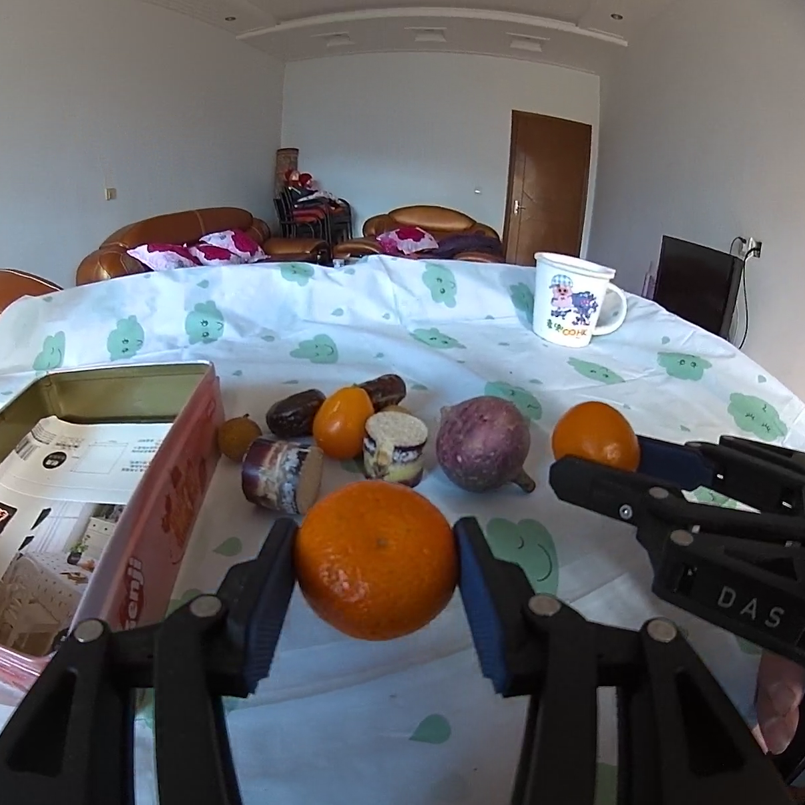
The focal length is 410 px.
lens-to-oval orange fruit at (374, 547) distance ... 10.0 cm
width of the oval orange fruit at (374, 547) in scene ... 4.2 cm
